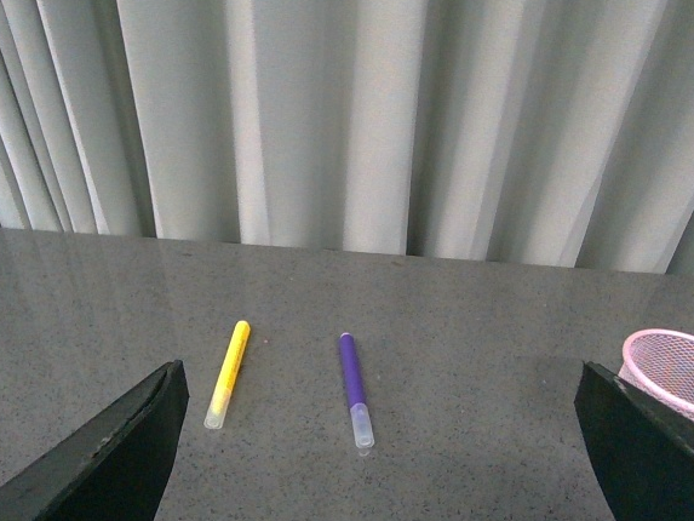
Please report the distance between the lens and pixel (299,272). (in centimetres) Answer in JSON.
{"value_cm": 63.6}
So how far away from us is pixel (282,166) in this picture? (in centimetres) Answer in JSON.
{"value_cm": 62.2}
What margin of depth does pixel (33,222) have over pixel (167,343)? (in centimetres) Answer in JSON.
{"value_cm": 19.1}
the camera and pixel (357,196) more than 100 centimeters apart? Answer in JSON.
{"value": false}
i need the depth for pixel (109,142)
(in centimetres) Answer in JSON.
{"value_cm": 62.9}
Tell me how far into the scene pixel (432,192) sits, measured from the camera. (in centimetres) Answer in JSON.
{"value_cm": 66.5}
